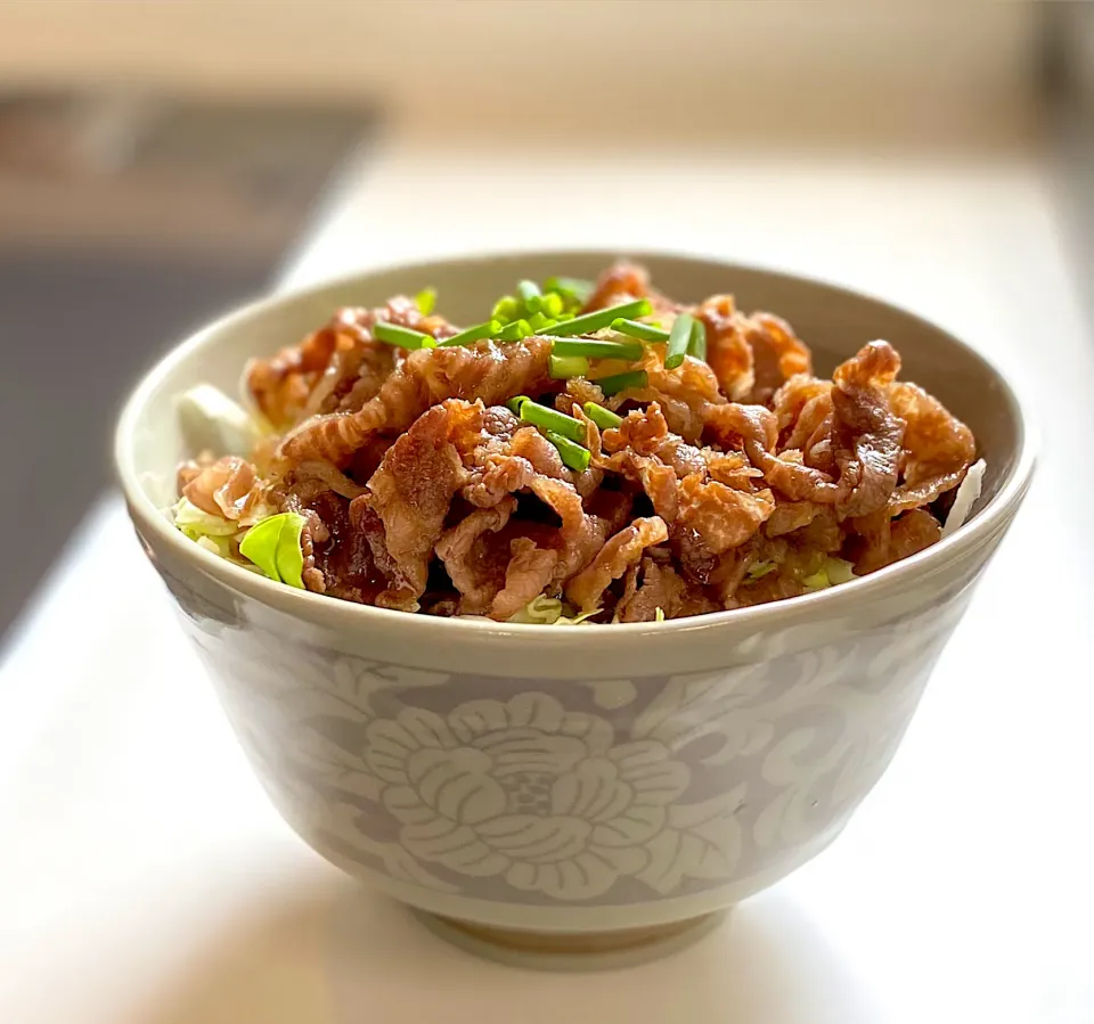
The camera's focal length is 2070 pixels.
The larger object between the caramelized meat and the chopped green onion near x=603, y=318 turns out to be the caramelized meat.
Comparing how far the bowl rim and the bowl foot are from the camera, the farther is the bowl foot.
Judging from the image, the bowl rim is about 14.6 centimeters long.
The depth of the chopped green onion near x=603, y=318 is 38.7 centimeters.
